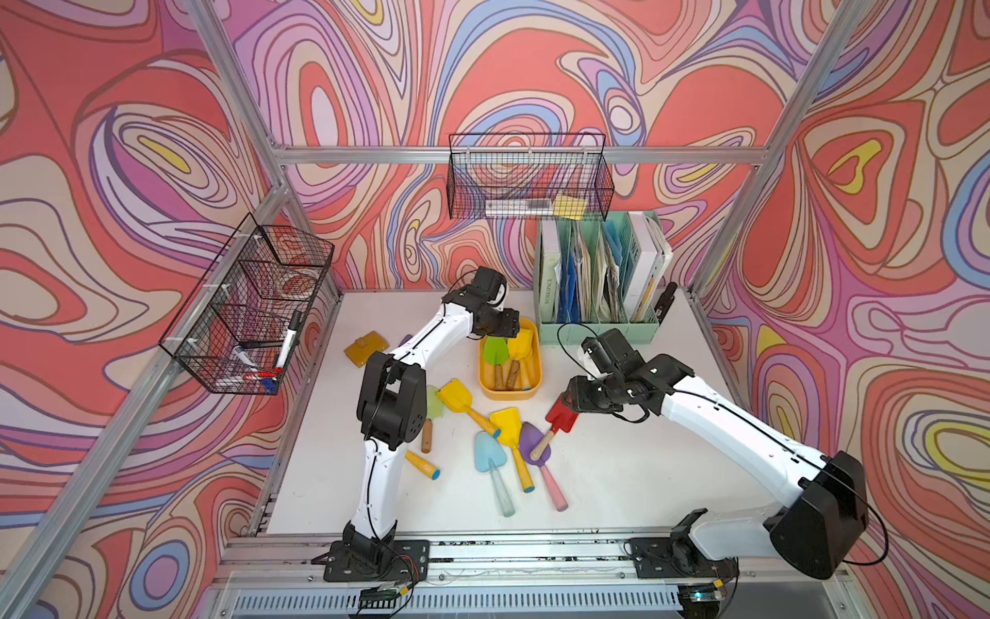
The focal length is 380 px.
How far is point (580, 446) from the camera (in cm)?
91.8
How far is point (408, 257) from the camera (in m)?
1.174
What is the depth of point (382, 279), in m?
1.236
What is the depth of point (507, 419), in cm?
93.4
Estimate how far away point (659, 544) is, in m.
0.767
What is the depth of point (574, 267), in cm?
96.9
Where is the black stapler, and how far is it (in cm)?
(666, 298), 117.1 cm
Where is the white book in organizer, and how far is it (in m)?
(650, 270), 0.985 m
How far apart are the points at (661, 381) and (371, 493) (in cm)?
49.0
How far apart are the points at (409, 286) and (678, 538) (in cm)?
98.2
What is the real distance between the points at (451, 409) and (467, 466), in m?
0.146
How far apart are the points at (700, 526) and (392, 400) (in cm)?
55.0
